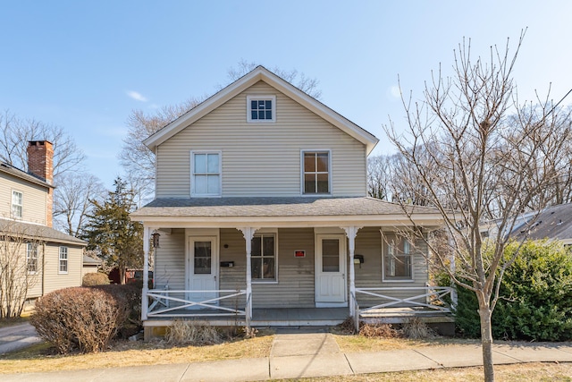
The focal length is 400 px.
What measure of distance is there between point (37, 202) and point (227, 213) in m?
14.8

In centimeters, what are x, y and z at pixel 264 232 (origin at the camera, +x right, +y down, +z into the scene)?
(-68, 128, 1234)

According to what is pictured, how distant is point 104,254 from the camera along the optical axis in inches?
1135

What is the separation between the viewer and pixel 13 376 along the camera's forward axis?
7191mm

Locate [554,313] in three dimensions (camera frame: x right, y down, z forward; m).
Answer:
(5.63, 2.57, 8.31)

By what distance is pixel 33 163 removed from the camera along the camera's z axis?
21312 mm

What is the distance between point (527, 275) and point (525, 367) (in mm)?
2700

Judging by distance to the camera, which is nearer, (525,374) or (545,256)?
(525,374)

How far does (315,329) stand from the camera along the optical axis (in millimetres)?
9930

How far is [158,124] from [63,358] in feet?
75.9

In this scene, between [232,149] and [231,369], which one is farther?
[232,149]

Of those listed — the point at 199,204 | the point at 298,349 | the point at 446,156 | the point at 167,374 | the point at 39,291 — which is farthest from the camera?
the point at 39,291

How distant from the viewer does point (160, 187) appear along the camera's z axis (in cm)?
1257

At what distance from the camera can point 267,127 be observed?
42.3ft

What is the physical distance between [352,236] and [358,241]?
6.32 ft

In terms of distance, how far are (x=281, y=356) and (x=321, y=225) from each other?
149 inches

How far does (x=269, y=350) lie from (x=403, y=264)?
5.75 metres

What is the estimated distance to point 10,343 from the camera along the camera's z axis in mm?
10500

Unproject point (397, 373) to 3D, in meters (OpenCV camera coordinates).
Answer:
(1.84, 3.01, 6.55)

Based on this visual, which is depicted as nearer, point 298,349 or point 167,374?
point 167,374

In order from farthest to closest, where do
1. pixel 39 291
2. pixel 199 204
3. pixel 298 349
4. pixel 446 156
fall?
1. pixel 39 291
2. pixel 199 204
3. pixel 298 349
4. pixel 446 156

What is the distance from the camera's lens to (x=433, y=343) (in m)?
8.53

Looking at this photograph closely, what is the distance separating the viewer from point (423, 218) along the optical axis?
405 inches
